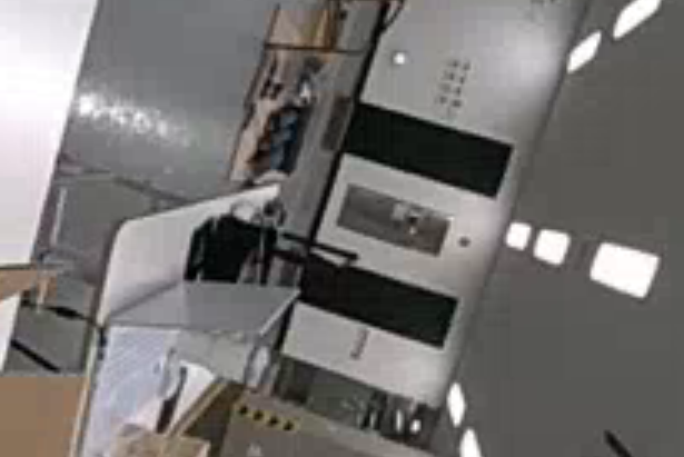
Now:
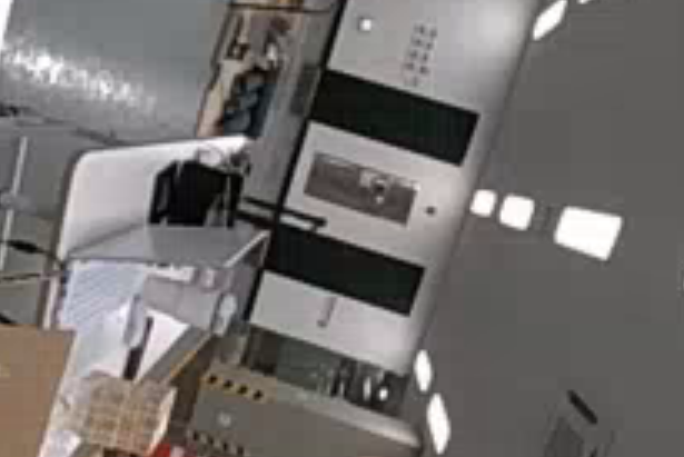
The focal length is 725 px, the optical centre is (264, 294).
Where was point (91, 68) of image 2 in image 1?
[129, 111]
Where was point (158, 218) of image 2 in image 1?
[193, 273]
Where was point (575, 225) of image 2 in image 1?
[611, 261]
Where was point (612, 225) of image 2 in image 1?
[649, 263]
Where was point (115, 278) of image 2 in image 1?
[151, 337]
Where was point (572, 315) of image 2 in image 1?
[608, 353]
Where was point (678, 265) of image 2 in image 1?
out of view
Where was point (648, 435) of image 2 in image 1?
out of view
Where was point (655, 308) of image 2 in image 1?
out of view
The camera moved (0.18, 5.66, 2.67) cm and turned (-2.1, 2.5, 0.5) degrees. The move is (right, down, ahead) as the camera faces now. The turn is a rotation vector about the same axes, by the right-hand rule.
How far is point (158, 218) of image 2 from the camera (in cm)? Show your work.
In image 1: (193, 273)
Lens distortion: small
Without the rotation = (193, 273) rotated by (2.1, -2.5, -0.5) degrees = (160, 247)
Disparity in y = 247 - 218 = 29 px
Pixels from centre = 247 - 294 = -47 px
Depth = (focal length * move down - pixels from centre * move ahead) / disparity = (725 * 5.66 - (-47) * 2.67) / 29 = (4103.5 - (-125.49)) / 29 = 4228.99 / 29 = 145.8 cm
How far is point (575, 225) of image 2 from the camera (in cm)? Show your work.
In image 1: (611, 261)
Lens distortion: small
Without the rotation = (611, 261) rotated by (2.1, -2.5, -0.5) degrees = (573, 232)
Disparity in y = 232 - 225 = 7 px, too small to triangulate
Estimated depth ~ 541.5 cm
